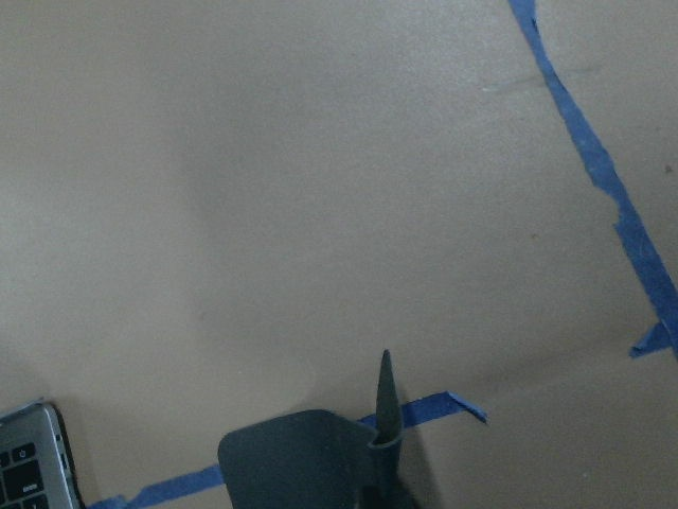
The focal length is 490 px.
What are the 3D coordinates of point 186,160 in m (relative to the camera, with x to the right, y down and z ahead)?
(-0.080, -0.048, 0.257)

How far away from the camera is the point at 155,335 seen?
256 millimetres

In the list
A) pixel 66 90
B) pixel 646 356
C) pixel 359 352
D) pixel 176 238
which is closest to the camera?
pixel 646 356

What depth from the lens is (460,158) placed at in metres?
0.214

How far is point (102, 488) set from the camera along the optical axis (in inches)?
10.23

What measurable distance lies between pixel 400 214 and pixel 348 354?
6.8 cm

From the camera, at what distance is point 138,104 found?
0.269 meters

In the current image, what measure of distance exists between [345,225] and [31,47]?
23.1 cm

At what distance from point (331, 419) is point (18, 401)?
19.2 cm

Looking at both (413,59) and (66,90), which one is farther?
(66,90)

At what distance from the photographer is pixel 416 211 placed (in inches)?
8.61

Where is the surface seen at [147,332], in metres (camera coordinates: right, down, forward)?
(-0.101, 0.042, 0.258)

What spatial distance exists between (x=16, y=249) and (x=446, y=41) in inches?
10.46

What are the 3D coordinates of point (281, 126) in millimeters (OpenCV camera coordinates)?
(-29, -62, 242)

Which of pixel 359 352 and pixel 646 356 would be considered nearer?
pixel 646 356

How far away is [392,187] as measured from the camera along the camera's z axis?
0.223 meters

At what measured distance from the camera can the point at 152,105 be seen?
0.874 ft

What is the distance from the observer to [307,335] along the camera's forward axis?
0.230 metres

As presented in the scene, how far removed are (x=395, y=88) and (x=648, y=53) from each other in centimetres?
10.3

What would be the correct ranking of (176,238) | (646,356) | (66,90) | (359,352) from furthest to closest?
1. (66,90)
2. (176,238)
3. (359,352)
4. (646,356)

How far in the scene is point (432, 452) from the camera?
0.205 metres

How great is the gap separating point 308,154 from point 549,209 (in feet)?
0.364
